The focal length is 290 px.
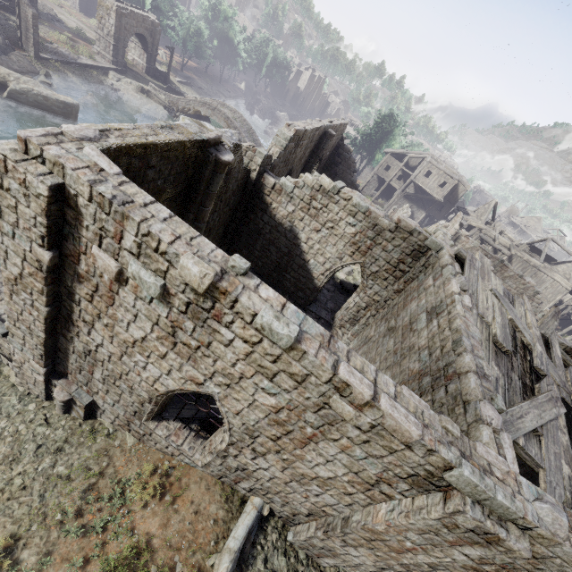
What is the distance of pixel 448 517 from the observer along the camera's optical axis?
4719 millimetres

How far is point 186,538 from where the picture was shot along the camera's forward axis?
6.94 m

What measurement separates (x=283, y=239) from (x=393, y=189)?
38.7 metres

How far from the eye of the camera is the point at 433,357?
812 cm

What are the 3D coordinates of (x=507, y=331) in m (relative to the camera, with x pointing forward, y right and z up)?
(9.76, 7.55, -1.54)

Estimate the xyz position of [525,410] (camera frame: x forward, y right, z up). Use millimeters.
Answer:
(7965, 6683, -3472)

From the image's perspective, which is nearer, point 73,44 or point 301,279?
point 301,279

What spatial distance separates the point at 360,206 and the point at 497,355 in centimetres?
748

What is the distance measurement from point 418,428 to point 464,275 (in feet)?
26.5

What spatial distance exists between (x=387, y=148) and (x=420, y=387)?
47867 millimetres

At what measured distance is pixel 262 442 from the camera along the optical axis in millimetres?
6379

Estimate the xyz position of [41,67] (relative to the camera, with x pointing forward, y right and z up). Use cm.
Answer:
(2800, -2393, 2139)

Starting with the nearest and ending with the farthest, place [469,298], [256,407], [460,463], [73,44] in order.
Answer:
1. [460,463]
2. [256,407]
3. [469,298]
4. [73,44]

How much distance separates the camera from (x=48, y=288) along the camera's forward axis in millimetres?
6164

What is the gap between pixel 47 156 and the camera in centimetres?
472

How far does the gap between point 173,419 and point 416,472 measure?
246 inches

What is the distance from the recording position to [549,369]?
394 inches

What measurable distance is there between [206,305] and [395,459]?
4271mm

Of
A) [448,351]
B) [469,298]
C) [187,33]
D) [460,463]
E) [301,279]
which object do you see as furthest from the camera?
[187,33]

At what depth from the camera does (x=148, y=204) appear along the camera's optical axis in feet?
16.5

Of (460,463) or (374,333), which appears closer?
(460,463)

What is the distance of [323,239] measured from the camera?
14.0 m
